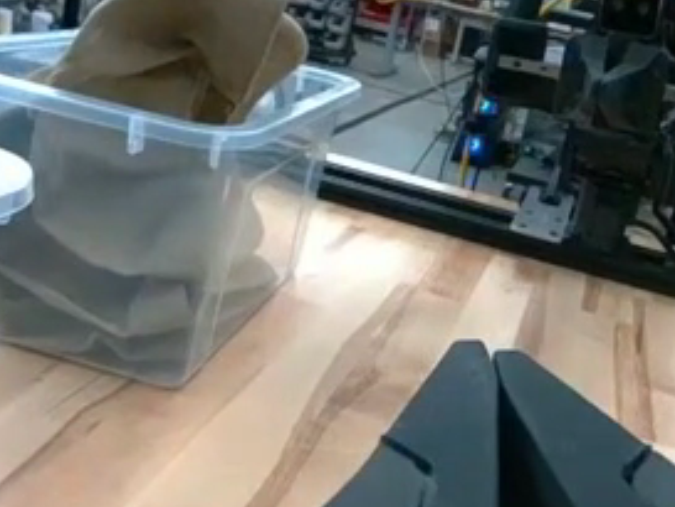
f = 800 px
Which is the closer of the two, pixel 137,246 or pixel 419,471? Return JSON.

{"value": "pixel 419,471"}

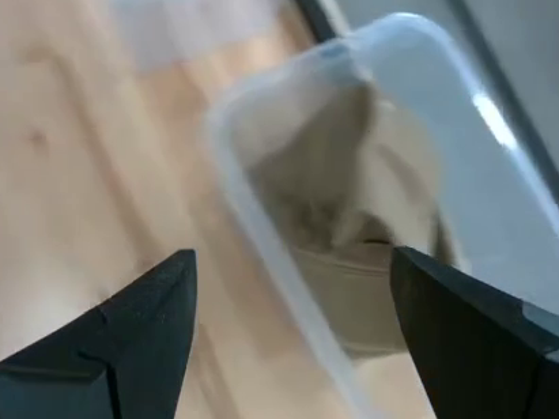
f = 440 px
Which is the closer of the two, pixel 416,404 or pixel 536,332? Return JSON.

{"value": "pixel 536,332"}

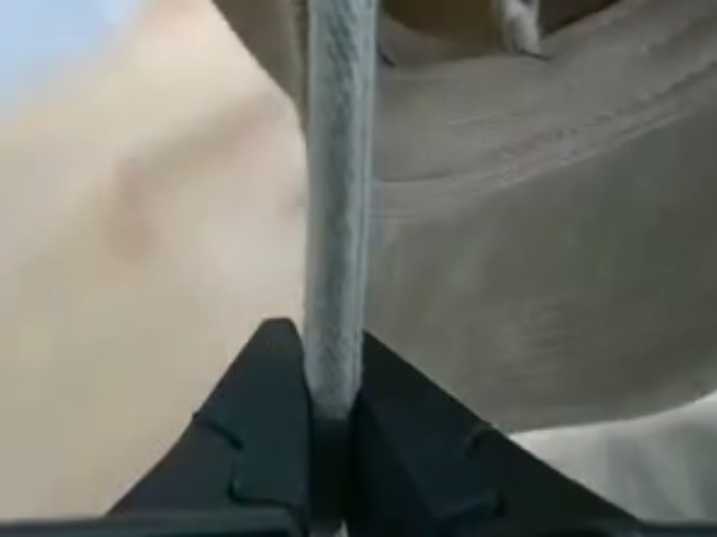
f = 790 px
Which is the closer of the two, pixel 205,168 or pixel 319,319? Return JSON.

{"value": "pixel 319,319"}

